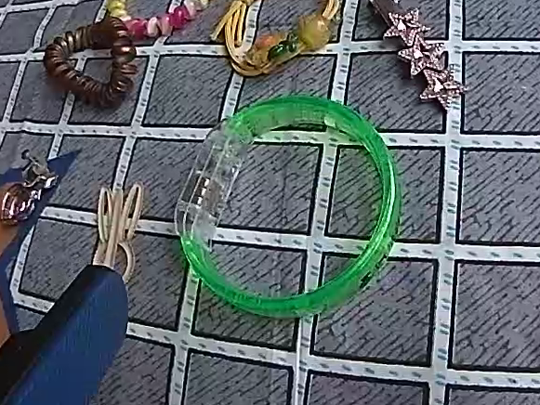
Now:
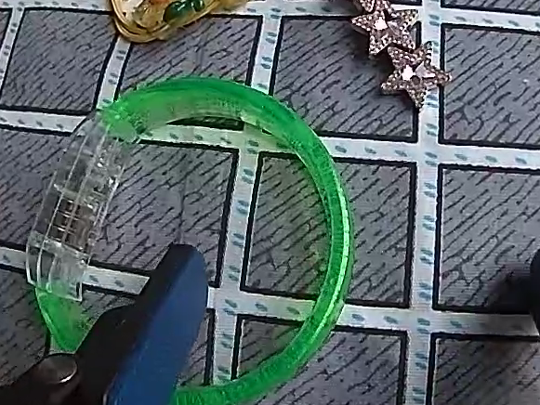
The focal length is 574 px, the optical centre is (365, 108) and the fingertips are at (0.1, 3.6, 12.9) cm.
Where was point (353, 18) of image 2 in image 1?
[399, 51]
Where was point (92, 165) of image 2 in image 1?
[220, 160]
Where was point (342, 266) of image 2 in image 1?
[391, 213]
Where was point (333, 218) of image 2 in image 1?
[386, 188]
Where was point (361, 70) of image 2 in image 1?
[406, 87]
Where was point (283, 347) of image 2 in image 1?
[352, 267]
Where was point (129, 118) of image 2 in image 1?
[245, 127]
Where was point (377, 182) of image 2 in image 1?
[418, 161]
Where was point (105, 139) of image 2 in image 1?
[229, 142]
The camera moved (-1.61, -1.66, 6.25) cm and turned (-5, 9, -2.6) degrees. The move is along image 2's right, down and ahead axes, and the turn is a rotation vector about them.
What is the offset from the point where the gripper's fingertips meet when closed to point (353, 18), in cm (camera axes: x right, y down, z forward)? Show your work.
Same point in image 1: (399, 51)
Lens distortion: small
Corrected for the turn = (399, 51) rotated by (5, -9, 2.6) degrees = (312, -1)
Disparity in x = 312 − 353 = -41 px
Pixels from centre = 312 − 365 = -53 px
Depth = (focal length × move right − pixels from centre × move ahead) / disparity = (574 × (-1.61) − (-53) × 6.25) / (-41) = (-924.14 − (-331.25)) / (-41) = -592.89 / (-41) = 14.5 cm
Right of the camera = (x − centre x) × depth / focal length = (353 − 365) × 14.5 / 574 = -0.3 cm
Down from the camera = (y − centre y) × depth / focal length = (18 − 108) × 14.5 / 574 = -2.3 cm
Offset = (right, down, depth) − fingertips = (-0.3, -2.3, 14.5) − (0.1, 3.6, 12.9) = (-0.4, -5.9, 1.6) cm
Would the fingertips close on that exact spot? no
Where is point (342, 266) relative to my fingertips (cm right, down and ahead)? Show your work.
Same point in image 1: (391, 213)
Lens distortion: small
Corrected for the turn = (391, 213) rotated by (5, -9, 2.6) degrees = (297, 161)
Disparity in y = 161 − 266 = -105 px
Pixels from centre = 161 − 108 = 53 px
Depth = (focal length × move down − pixels from centre × move ahead) / disparity = (574 × (-1.66) − 53 × 6.25) / (-105) = (-952.84 − 331.25) / (-105) = -1284.09 / (-105) = 12.2 cm
Right of the camera = (x − centre x) × depth / focal length = (342 − 365) × 12.2 / 574 = -0.5 cm
Down from the camera = (y − centre y) × depth / focal length = (266 − 108) × 12.2 / 574 = 3.4 cm
Offset = (right, down, depth) − fingertips = (-0.5, 3.4, 12.2) − (0.1, 3.6, 12.9) = (-0.6, -0.2, -0.7) cm
Would the fingertips close on that exact spot? yes
